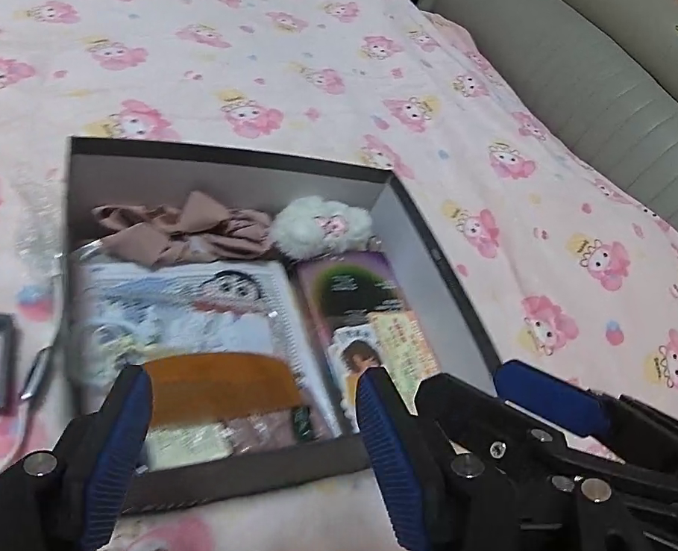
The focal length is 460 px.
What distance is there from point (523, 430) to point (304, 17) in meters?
0.934

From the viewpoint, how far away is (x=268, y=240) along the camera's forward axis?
374 mm

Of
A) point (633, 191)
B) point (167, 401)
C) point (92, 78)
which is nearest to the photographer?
point (167, 401)

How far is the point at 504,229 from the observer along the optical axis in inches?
24.07

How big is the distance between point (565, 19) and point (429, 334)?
102.2 centimetres

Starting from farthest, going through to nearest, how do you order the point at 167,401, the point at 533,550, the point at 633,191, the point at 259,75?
1. the point at 633,191
2. the point at 259,75
3. the point at 167,401
4. the point at 533,550

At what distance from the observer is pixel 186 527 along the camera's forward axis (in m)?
0.248

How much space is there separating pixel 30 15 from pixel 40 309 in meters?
0.500

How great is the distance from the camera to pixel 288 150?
1.786 ft

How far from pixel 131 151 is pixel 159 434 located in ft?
0.670

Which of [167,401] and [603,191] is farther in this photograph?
[603,191]

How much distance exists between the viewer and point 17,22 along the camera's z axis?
1.494 feet

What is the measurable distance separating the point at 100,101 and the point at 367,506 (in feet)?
1.589

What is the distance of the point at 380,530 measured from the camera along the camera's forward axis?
302 millimetres

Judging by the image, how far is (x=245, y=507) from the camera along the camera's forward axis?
27.4 centimetres

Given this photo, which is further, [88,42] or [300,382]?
[88,42]

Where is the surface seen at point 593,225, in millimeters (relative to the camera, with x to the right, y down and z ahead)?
(381, -68, 604)

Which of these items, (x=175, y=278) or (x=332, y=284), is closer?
(x=175, y=278)

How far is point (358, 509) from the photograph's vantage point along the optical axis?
0.307 metres

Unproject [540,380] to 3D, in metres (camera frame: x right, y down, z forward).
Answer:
(0.091, 0.046, 0.187)

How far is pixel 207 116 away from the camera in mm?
516

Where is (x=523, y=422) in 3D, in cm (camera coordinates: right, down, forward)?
(5.7, 4.3, 12.5)

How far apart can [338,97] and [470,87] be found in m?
0.293
